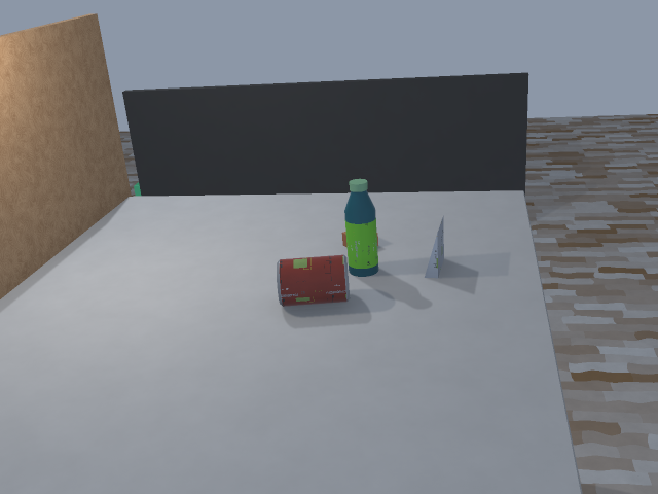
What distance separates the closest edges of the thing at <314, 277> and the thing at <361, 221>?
5 cm
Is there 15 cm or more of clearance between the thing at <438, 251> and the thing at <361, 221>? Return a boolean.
false
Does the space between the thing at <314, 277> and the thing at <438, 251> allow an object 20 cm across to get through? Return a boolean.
false
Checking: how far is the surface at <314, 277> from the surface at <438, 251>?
22 cm
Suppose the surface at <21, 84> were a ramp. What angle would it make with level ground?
90 degrees
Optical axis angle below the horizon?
23 degrees
